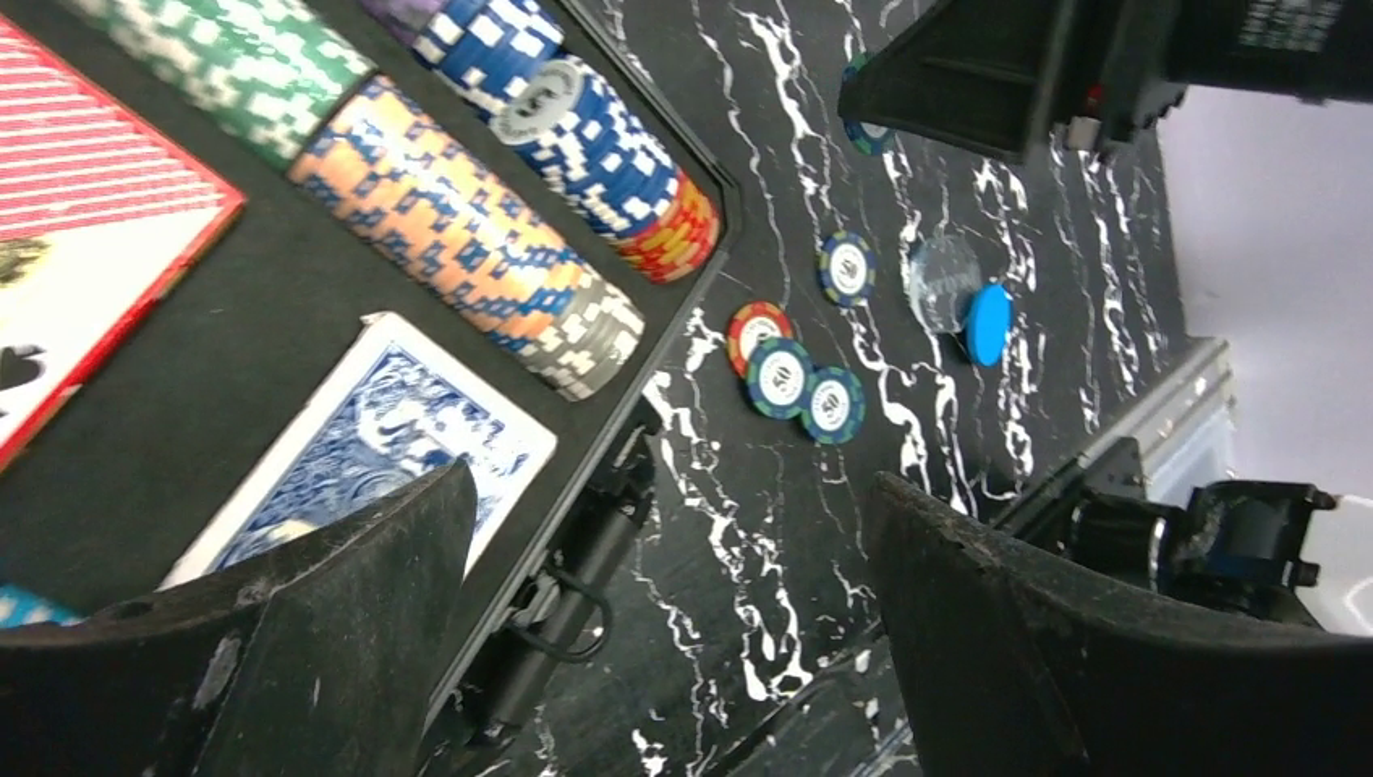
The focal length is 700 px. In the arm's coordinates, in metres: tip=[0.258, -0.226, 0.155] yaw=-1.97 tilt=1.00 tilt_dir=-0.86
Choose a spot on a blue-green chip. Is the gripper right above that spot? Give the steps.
Blue-green chip: at (779, 373)
Where the gripper would land: (517, 447)
Gap right in the picture ~ 0.153 m
Gap up in the picture ~ 0.024 m
Picture right, in the arm's axes = (cos(yaw), sin(yaw)) = (cos(-1.97), sin(-1.97)) = (-0.389, -0.921)
Picture up, in the arm's axes = (-sin(yaw), cos(yaw)) = (0.921, -0.389)
Move = gap right * picture right + gap up * picture up = 0.153 * (-0.389, -0.921) + 0.024 * (0.921, -0.389) = (-0.037, -0.150) m
Target = tip + move = (0.258, -0.226) + (-0.037, -0.150) = (0.221, -0.376) m
Length of the move = sqrt((-0.037)**2 + (-0.150)**2) = 0.154 m
Lined up (within 0.02 m)? 0.154 >= 0.02, so no
